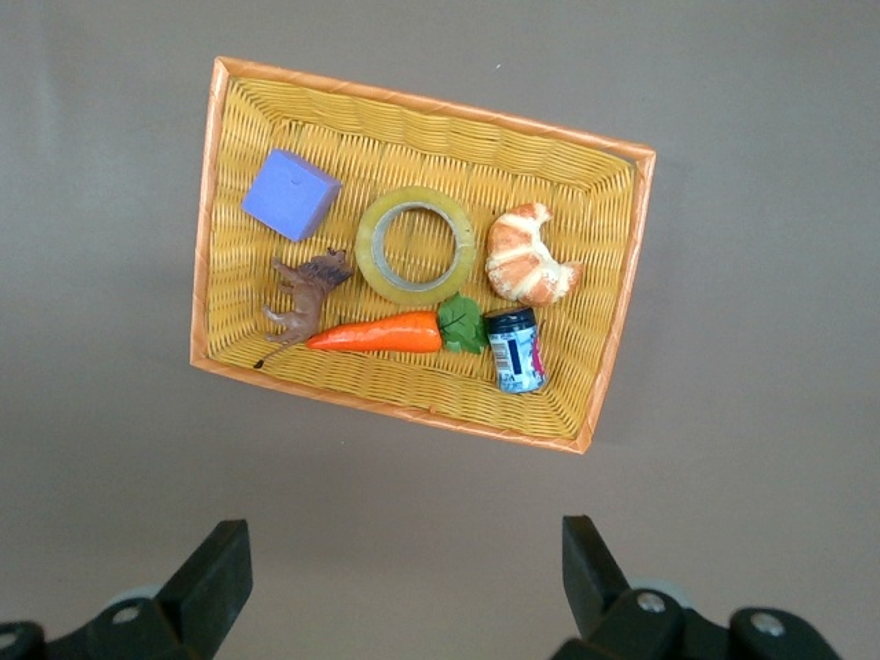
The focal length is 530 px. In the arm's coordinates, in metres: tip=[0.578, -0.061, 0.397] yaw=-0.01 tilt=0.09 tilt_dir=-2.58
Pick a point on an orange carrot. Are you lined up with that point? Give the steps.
Orange carrot: at (410, 330)
Going straight down, the gripper lands at: (456, 333)
Gap right in the picture ≈ -0.046 m
Gap up in the picture ≈ 0.002 m
Picture right, in the arm's axes = (cos(yaw), sin(yaw)) = (cos(-0.01), sin(-0.01)) = (1.000, -0.010)
Picture up, in the arm's axes = (-sin(yaw), cos(yaw)) = (0.010, 1.000)
Move = gap right × picture right + gap up × picture up = -0.046 × (1.000, -0.010) + 0.002 × (0.010, 1.000) = (-0.046, 0.002) m
Target = tip + move = (0.578, -0.061) + (-0.046, 0.002) = (0.532, -0.059) m
Length of the move = √((-0.046)² + 0.002²) = 0.046 m
Lined up (within 0.02 m)? 0.046 ≥ 0.02, so no
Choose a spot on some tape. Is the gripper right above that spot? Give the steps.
Tape: at (404, 292)
Going straight down, the gripper lands at: (456, 333)
Gap right in the picture ≈ -0.049 m
Gap up in the picture ≈ 0.040 m
Picture right, in the arm's axes = (cos(yaw), sin(yaw)) = (cos(-0.01), sin(-0.01)) = (1.000, -0.010)
Picture up, in the arm's axes = (-sin(yaw), cos(yaw)) = (0.010, 1.000)
Move = gap right × picture right + gap up × picture up = -0.049 × (1.000, -0.010) + 0.040 × (0.010, 1.000) = (-0.049, 0.040) m
Target = tip + move = (0.578, -0.061) + (-0.049, 0.040) = (0.529, -0.021) m
Length of the move = √((-0.049)² + 0.040²) = 0.063 m
Lined up (within 0.02 m)? 0.063 ≥ 0.02, so no
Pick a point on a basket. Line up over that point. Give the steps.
Basket: at (382, 140)
Going straight down, the gripper lands at: (456, 333)
Gap right in the picture ≈ -0.073 m
Gap up in the picture ≈ 0.184 m
Picture right, in the arm's axes = (cos(yaw), sin(yaw)) = (cos(-0.01), sin(-0.01)) = (1.000, -0.010)
Picture up, in the arm's axes = (-sin(yaw), cos(yaw)) = (0.010, 1.000)
Move = gap right × picture right + gap up × picture up = -0.073 × (1.000, -0.010) + 0.184 × (0.010, 1.000) = (-0.071, 0.185) m
Target = tip + move = (0.578, -0.061) + (-0.071, 0.185) = (0.507, 0.124) m
Length of the move = √((-0.071)² + 0.185²) = 0.198 m
Already lined up (within 0.02 m)? 0.198 ≥ 0.02, so no
